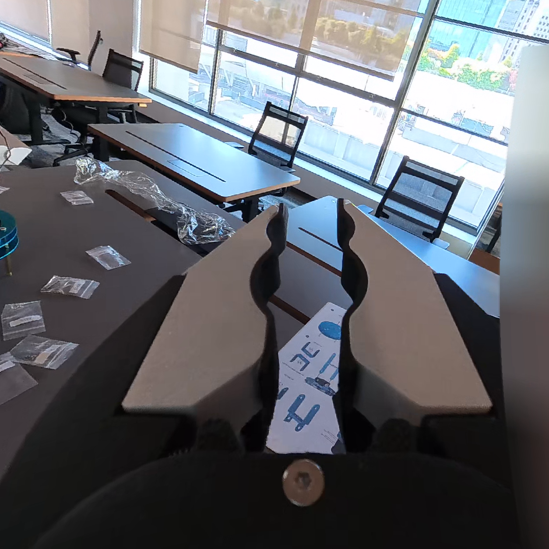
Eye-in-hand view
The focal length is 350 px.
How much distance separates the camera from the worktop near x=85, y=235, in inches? It's roughly 26.5 in from the lens.
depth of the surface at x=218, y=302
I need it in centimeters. 9.0 cm.
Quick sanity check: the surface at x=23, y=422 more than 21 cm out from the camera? yes
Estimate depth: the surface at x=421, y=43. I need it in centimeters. It's roughly 283.5 cm from the lens.
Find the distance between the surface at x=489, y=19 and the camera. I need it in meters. I'd estimate 2.475 m.
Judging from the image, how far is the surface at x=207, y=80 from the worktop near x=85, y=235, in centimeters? Roughly 455.7 cm.
